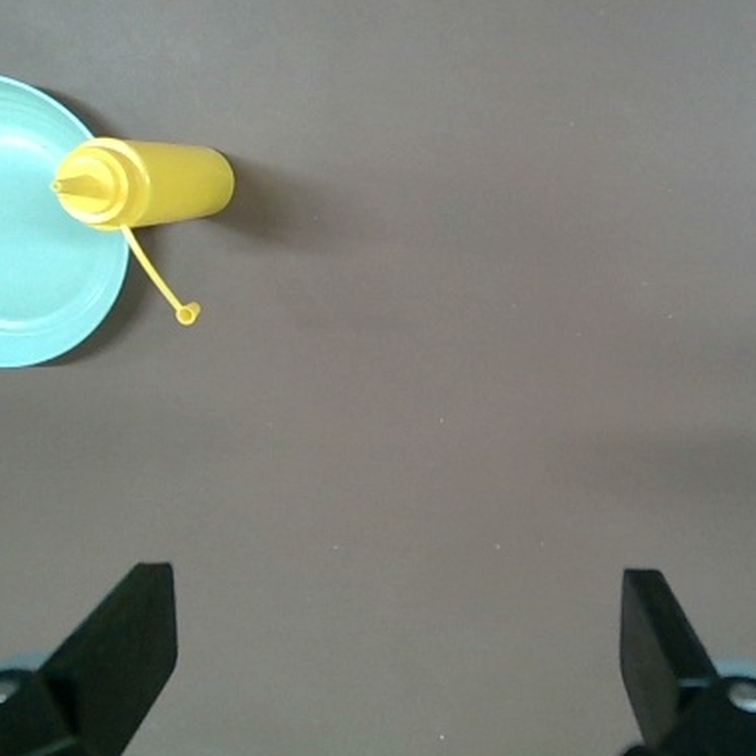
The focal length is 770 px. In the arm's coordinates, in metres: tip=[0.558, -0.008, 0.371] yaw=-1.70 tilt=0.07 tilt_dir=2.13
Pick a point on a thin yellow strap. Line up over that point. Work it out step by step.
Thin yellow strap: at (184, 312)
Where the gripper would land: (463, 307)
Offset right in the picture ~ -0.153 m
Offset up in the picture ~ 0.015 m
Picture right, in the arm's axes = (cos(yaw), sin(yaw)) = (cos(-1.70), sin(-1.70)) = (-0.129, -0.992)
Picture up, in the arm's axes = (-sin(yaw), cos(yaw)) = (0.992, -0.129)
Move = offset right * picture right + offset up * picture up = -0.153 * (-0.129, -0.992) + 0.015 * (0.992, -0.129) = (0.035, 0.150) m
Target = tip + move = (0.558, -0.008) + (0.035, 0.150) = (0.593, 0.142) m
Length of the move = sqrt(0.035**2 + 0.150**2) = 0.154 m
Lined up before the move (within 0.02 m)? 0.154 >= 0.02, so no
